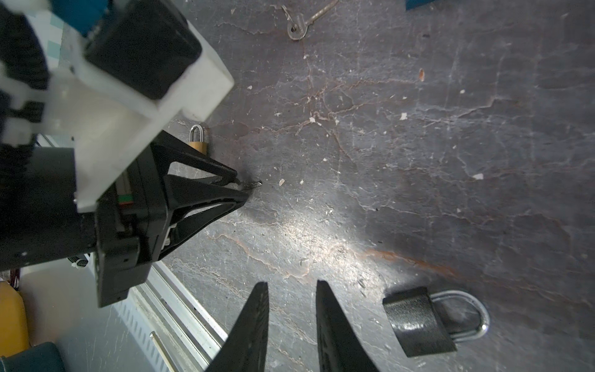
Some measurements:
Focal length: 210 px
Query: the depth at the metal frame rail at pixel (x=180, y=306) in inches? Number only.
Result: 9.7
Query: Can you tell how far the black padlock at pixel (x=418, y=325) is from the camera in inches? Number only.
Result: 4.9
Query: how far away is the point at (x=522, y=30) from the camera in this shot
Give it in inches. Number only.
Result: 4.4
